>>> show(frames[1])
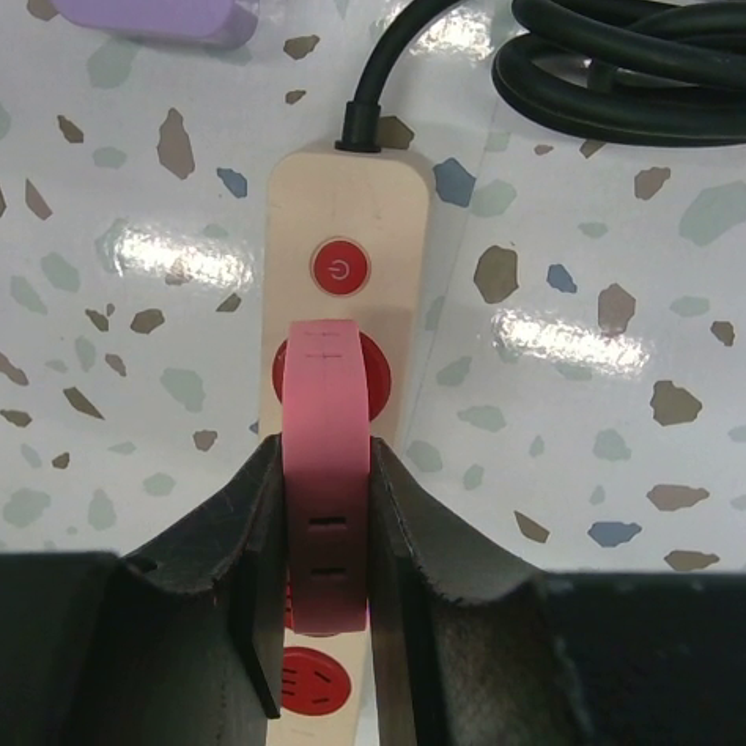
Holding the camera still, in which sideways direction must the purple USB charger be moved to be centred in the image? right
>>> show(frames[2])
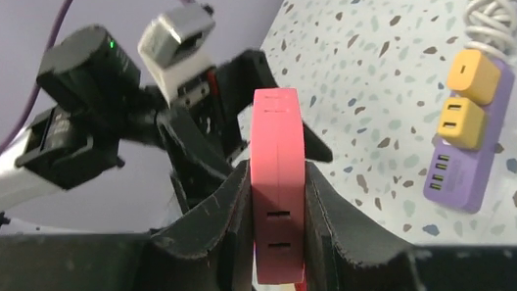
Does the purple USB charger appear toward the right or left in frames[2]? right
